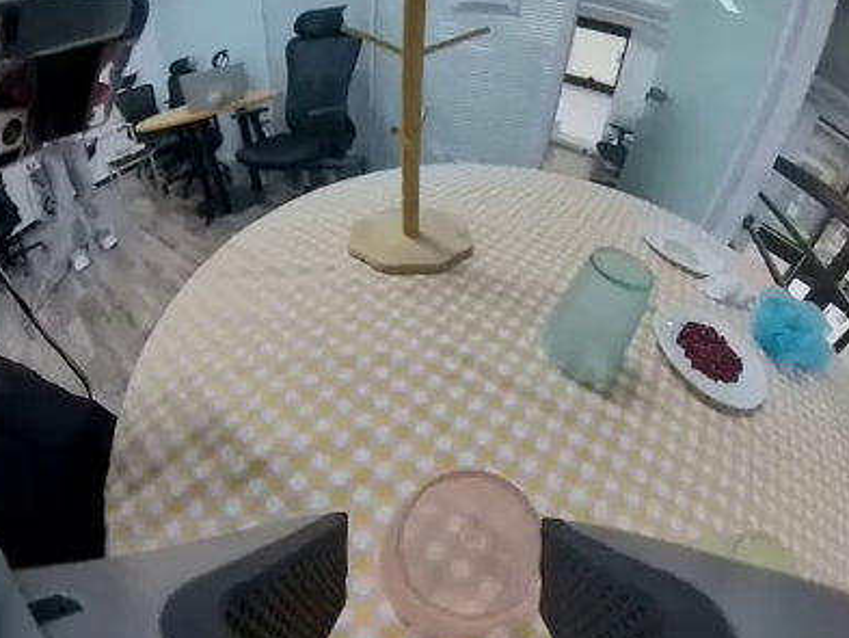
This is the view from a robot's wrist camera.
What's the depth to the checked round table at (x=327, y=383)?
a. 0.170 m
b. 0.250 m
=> b
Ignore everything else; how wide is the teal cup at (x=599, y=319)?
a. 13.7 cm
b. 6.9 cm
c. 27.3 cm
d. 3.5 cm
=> b
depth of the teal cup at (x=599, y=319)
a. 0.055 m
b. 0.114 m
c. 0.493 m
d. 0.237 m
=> d
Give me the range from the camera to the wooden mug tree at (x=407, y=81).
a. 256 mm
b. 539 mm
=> a
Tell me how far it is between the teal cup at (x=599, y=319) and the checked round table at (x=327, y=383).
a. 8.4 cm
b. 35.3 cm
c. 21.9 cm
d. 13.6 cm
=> c
